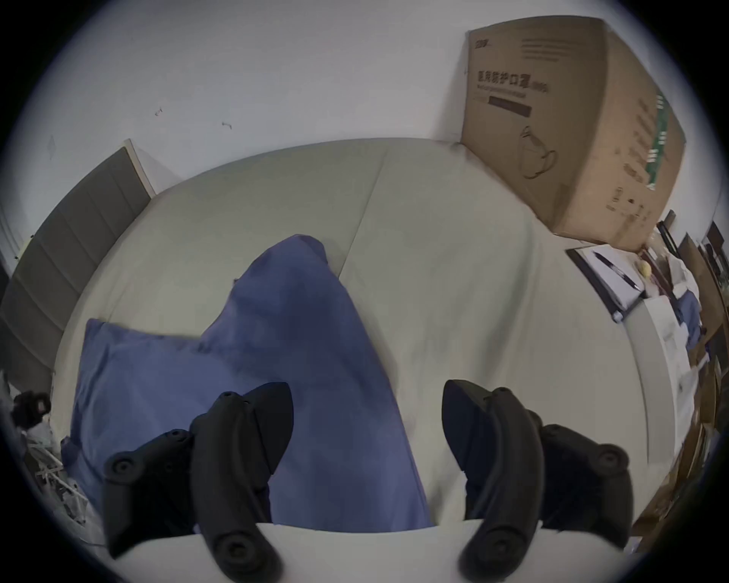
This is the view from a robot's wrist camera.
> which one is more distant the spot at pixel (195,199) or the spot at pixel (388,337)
The spot at pixel (195,199)
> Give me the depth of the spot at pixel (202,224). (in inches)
Approx. 14.9 in
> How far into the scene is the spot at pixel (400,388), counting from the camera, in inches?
Approx. 7.0 in
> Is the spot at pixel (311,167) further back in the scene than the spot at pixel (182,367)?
Yep
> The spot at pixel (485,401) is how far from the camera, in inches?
Approx. 2.9 in
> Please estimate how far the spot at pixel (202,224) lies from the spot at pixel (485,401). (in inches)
Approx. 21.5 in
